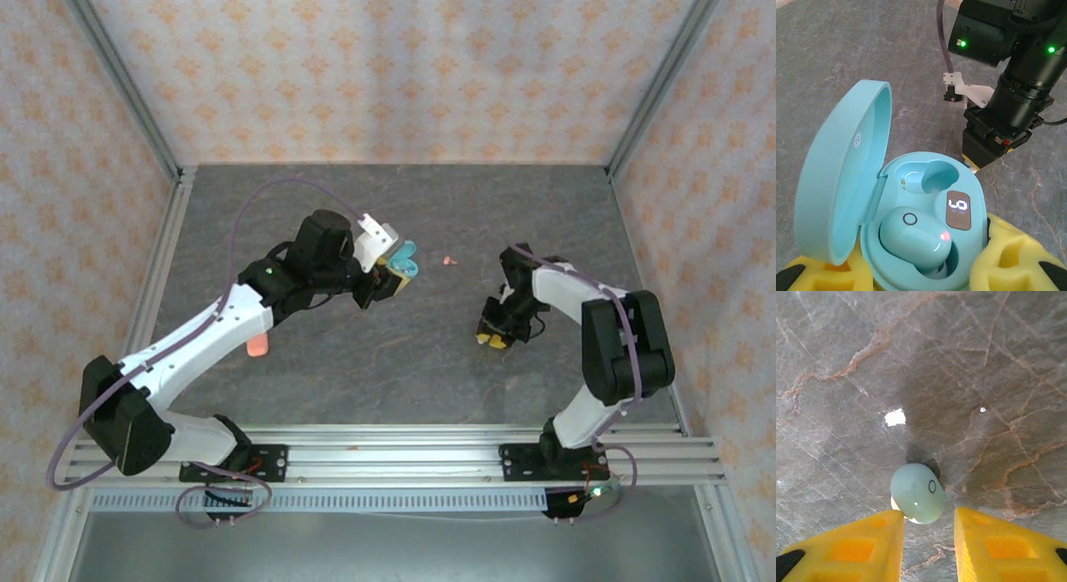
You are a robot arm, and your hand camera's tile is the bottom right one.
- depth of the worktop @ 1016,359
- Roughly 0.062 m.
- What's the grasp width for the light blue earbud @ 917,493?
- 0.018 m, roughly.
